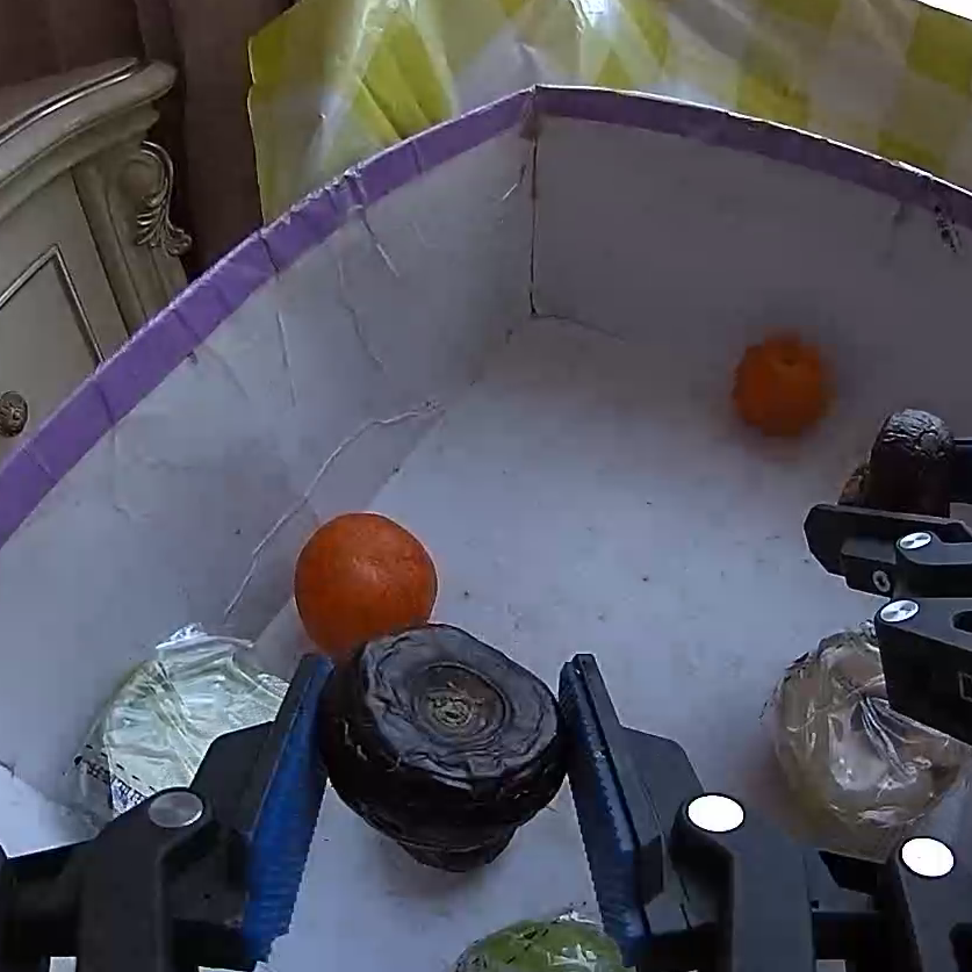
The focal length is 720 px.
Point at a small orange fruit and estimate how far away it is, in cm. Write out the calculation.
Location: (366, 582)
Endpoints: (296, 604), (427, 550)
Size in the image = √((427 - 296)² + (604 - 550)²) = 142 px
Actual size ≈ 4.3 cm
Depth = focal length · actual size / size in the image = 720 · 4.3 / 142 = 21.8 cm
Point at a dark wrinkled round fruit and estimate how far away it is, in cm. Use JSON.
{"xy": [437, 739], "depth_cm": 10.0}
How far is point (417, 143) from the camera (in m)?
0.219
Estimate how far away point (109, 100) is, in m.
0.363
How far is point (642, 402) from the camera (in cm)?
29.6
